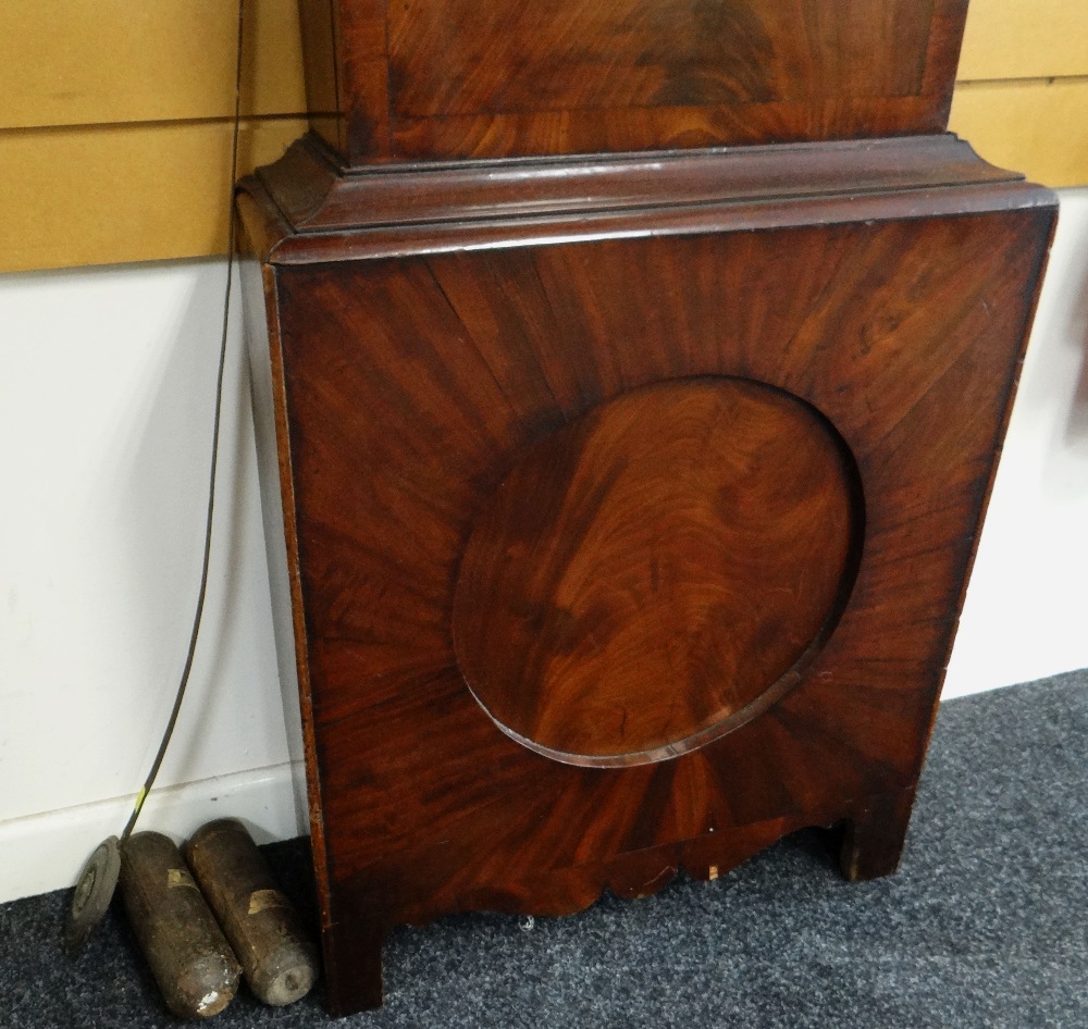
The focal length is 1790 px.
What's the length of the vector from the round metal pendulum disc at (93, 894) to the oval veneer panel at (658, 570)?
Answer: Roughly 0.53m
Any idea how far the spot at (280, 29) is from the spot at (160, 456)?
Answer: Roughly 0.34m
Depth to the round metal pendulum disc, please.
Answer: Roughly 1.43m
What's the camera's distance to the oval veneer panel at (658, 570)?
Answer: Roughly 1.31m
